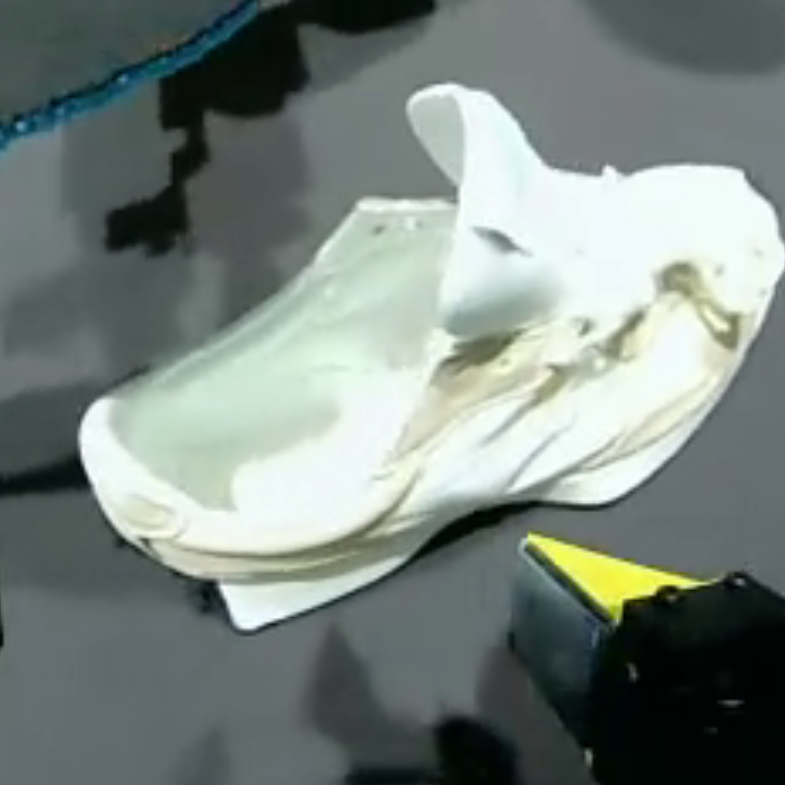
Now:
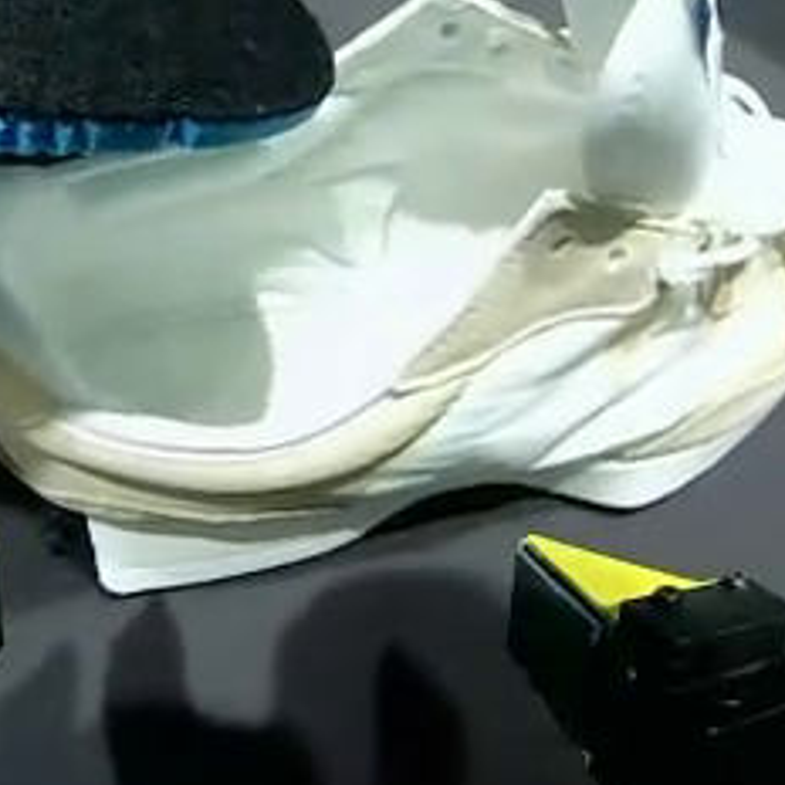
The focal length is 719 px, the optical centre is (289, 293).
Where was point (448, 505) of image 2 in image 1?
[464, 526]
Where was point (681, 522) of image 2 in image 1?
[662, 508]
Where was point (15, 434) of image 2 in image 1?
[159, 540]
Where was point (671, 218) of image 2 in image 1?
[547, 324]
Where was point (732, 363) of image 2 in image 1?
[652, 386]
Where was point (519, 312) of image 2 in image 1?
[446, 413]
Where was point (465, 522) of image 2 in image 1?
[481, 535]
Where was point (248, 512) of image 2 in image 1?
[318, 559]
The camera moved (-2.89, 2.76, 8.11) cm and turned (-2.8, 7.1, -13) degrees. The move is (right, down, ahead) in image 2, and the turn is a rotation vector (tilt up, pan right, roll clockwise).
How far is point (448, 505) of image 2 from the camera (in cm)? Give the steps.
Same point in image 1: (464, 526)
Lens distortion: too large to triangulate
Depth ≈ 20.0 cm
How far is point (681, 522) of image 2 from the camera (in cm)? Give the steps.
Same point in image 1: (662, 508)
Lens distortion: too large to triangulate
Depth ≈ 19.1 cm
